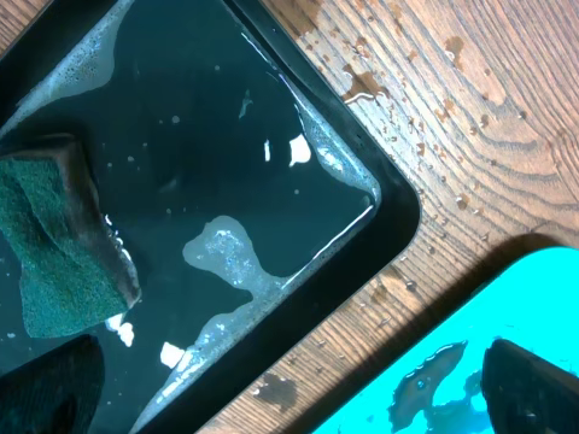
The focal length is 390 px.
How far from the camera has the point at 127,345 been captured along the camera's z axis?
23.8cm

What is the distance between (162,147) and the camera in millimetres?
205

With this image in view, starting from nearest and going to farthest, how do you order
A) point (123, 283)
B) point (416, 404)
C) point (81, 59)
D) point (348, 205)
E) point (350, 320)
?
1. point (81, 59)
2. point (123, 283)
3. point (348, 205)
4. point (350, 320)
5. point (416, 404)

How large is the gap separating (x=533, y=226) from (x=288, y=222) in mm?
172

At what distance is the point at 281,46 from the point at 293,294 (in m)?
0.14

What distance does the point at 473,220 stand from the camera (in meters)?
0.26

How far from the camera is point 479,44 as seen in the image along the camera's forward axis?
220 mm

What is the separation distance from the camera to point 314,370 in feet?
0.89

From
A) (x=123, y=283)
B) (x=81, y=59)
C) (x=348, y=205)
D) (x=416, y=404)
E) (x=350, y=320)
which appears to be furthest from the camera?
(x=416, y=404)

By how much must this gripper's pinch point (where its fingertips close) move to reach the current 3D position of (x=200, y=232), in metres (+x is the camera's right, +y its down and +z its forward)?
(-0.050, -0.025, 0.127)

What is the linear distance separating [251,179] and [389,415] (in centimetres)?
20.9

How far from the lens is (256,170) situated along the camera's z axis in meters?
0.22

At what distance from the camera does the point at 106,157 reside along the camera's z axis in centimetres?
20.2

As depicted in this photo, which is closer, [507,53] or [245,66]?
[245,66]

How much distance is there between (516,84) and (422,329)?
17.1cm

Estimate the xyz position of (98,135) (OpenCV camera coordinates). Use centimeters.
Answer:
(-9.7, -4.1, 19.8)

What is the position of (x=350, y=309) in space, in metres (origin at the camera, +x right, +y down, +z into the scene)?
(0.041, 0.061, 0.261)

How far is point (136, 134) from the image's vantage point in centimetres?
20.1

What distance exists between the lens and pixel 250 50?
196 millimetres

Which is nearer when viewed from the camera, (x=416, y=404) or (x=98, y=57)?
(x=98, y=57)

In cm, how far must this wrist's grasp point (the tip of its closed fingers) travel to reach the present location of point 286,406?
21.0

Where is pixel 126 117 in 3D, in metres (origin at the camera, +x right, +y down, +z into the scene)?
(-0.082, -0.050, 0.197)

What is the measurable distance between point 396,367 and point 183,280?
6.37 inches

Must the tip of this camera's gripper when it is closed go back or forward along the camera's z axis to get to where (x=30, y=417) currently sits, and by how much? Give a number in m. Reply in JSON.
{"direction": "back", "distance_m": 0.024}

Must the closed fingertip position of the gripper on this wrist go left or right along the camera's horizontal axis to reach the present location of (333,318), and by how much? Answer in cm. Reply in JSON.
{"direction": "right", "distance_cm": 2.9}

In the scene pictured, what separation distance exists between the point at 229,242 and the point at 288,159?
59mm

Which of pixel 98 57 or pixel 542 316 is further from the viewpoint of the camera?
pixel 542 316
